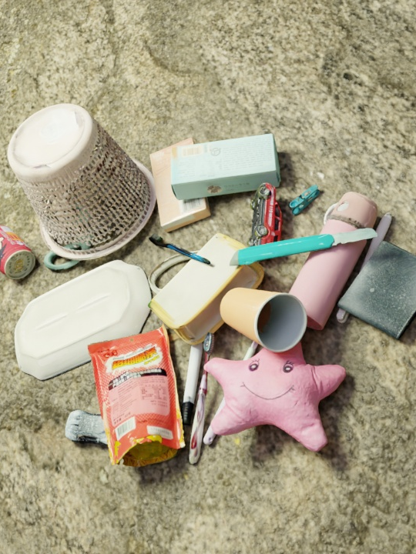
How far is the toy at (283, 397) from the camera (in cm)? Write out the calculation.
Endpoints: (204, 368), (345, 369)
True size: about 19.0 cm
Apparent size = sqrt((345 - 204)^2 + (369 - 368)^2) = 141 px
Focal length: about 710 px
Distance from the camera = focal length * true size / apparent size = 710 * 19.0 / 141 = 95.7 cm
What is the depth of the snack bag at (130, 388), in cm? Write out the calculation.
Endpoints: (127, 336), (150, 464)
True size: about 19.2 cm
Apparent size = sqrt((150 - 127)^2 + (464 - 336)^2) = 130 px
Distance from the camera = focal length * true size / apparent size = 710 * 19.2 / 130 = 104.9 cm
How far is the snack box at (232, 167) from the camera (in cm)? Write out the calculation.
Endpoints: (170, 173), (278, 158)
True size: about 17.5 cm
Apparent size = sqrt((278 - 170)^2 + (173 - 158)^2) = 109 px
Distance from the camera = focal length * true size / apparent size = 710 * 17.5 / 109 = 114.0 cm
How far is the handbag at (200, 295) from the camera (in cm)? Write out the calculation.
Endpoints: (245, 246), (166, 327)
True size: about 17.4 cm
Apparent size = sqrt((245 - 166)^2 + (327 - 246)^2) = 113 px
Distance from the camera = focal length * true size / apparent size = 710 * 17.4 / 113 = 109.3 cm
